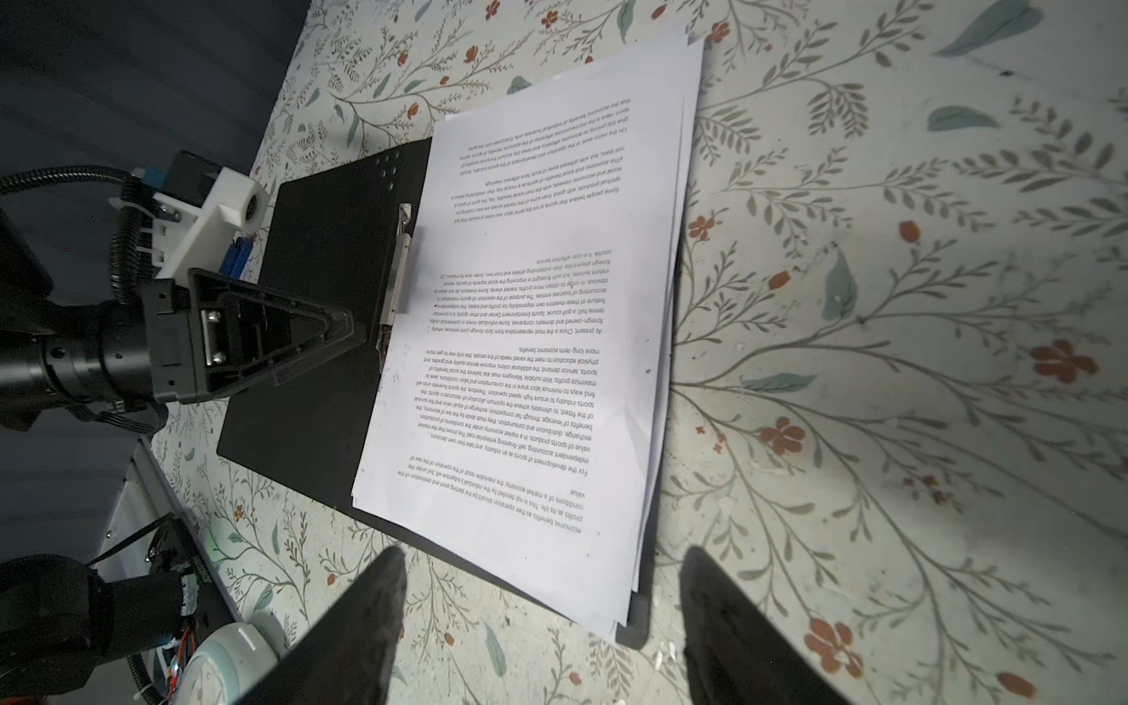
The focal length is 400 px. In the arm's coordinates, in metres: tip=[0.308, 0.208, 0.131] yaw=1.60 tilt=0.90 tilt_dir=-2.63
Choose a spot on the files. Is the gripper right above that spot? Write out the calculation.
Files: pixel (550, 306)
Where the gripper would land: (663, 519)
Offset right in the image: about -0.058 m
Offset up in the image: about 0.115 m
Image right, in the arm's axes = (cos(yaw), sin(yaw)) = (cos(1.60), sin(1.60)) = (-0.029, 1.000)
Image up, in the arm's axes = (-sin(yaw), cos(yaw)) = (-1.000, -0.029)
Move = offset right * image right + offset up * image up = -0.058 * (-0.029, 1.000) + 0.115 * (-1.000, -0.029) = (-0.113, -0.061) m
Goal = tip + move = (0.308, 0.208) + (-0.113, -0.061) = (0.195, 0.147) m
Distance to move = sqrt((-0.113)^2 + (-0.061)^2) = 0.128 m
Lined up (within 0.02 m)? 0.128 >= 0.02, so no
